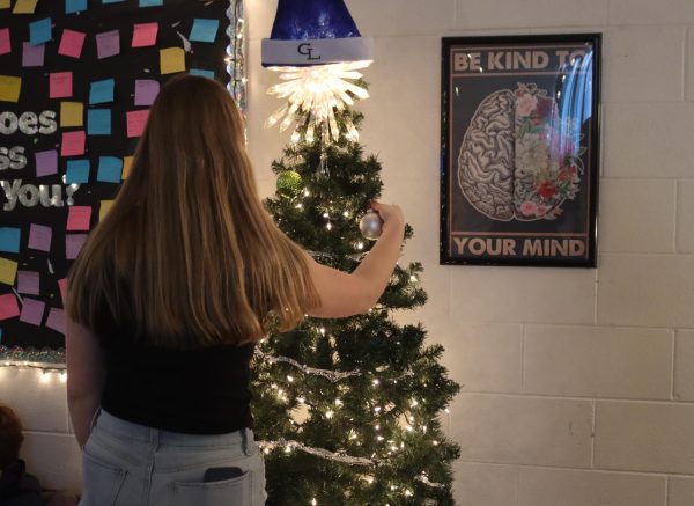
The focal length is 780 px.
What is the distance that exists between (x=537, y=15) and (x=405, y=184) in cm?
70

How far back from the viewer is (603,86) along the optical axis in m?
2.55

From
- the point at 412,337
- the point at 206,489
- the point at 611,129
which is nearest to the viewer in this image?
the point at 206,489

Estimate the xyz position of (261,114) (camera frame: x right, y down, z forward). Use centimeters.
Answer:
(-30, -49, 274)

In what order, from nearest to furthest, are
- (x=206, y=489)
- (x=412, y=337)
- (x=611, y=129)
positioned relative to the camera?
1. (x=206, y=489)
2. (x=412, y=337)
3. (x=611, y=129)

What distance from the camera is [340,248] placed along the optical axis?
207 cm

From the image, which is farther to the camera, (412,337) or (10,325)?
(10,325)

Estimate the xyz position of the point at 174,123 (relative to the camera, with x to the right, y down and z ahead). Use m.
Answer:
(-0.30, -0.22, 1.34)

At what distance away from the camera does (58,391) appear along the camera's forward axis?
9.53ft

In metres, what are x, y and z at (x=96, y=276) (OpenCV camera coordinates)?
(-0.41, 0.04, 1.26)

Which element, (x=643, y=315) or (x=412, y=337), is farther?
(x=643, y=315)

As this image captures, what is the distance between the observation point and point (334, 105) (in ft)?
7.25

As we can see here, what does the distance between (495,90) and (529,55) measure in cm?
16

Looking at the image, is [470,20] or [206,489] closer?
[206,489]

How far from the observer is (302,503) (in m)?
2.08

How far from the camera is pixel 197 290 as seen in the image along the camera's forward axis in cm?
126

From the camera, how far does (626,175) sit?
255 cm

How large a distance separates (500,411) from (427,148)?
0.93m

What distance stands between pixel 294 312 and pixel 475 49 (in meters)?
1.53

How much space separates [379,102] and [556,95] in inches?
23.2

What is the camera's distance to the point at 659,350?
2.55 meters

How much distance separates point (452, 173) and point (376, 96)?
0.37m

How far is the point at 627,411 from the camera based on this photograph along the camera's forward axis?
2.58 m
